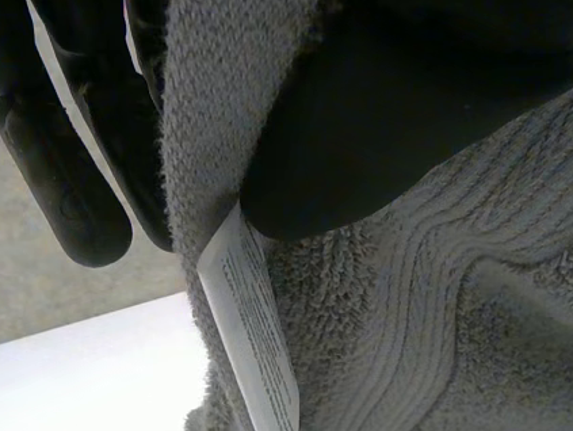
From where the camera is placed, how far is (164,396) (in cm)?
45.6

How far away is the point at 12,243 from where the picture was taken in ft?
2.164

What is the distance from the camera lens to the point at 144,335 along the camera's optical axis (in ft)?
2.002

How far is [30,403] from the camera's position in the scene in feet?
1.590

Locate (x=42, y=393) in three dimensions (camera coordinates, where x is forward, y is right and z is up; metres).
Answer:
(0.503, -0.245, -0.179)

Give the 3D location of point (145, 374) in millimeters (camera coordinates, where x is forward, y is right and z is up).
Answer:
(506, -139, -158)

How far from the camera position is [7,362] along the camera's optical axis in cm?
59.5

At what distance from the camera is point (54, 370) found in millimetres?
551

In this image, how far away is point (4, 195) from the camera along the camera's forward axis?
0.650 metres

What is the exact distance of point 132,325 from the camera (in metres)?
0.649

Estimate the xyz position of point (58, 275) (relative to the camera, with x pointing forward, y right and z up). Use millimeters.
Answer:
(686, -305, -81)

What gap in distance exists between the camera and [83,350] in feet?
1.951
